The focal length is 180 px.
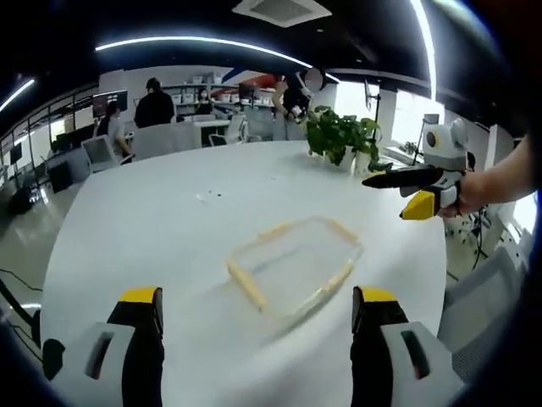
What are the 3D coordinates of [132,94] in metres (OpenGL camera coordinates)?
(-3.254, 2.696, -2.812)

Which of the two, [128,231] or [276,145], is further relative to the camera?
[276,145]

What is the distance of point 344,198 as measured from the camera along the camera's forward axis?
522mm

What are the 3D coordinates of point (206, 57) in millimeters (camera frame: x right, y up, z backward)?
(-1655, 4083, -3488)

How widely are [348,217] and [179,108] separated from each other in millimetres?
5259

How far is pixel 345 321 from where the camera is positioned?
0.190m

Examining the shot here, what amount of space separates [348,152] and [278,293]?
2.305ft

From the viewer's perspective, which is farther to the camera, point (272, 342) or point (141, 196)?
point (141, 196)

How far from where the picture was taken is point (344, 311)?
0.205m

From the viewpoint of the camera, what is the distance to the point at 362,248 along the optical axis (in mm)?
326

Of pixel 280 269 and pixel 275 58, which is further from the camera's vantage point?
pixel 275 58

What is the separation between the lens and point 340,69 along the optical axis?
4.124 meters

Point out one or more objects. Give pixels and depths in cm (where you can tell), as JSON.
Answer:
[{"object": "round white table", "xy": [144, 230], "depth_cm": 31.7}, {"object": "potted plant", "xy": [341, 138], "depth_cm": 66.6}, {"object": "clear plastic food container", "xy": [295, 268]}]

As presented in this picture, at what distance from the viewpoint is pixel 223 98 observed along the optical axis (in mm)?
4790

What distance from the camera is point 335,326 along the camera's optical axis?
0.604 feet

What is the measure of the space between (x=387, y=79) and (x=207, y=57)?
543.9 centimetres

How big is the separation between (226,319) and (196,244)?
0.511 feet

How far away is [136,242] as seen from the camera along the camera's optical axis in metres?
0.280
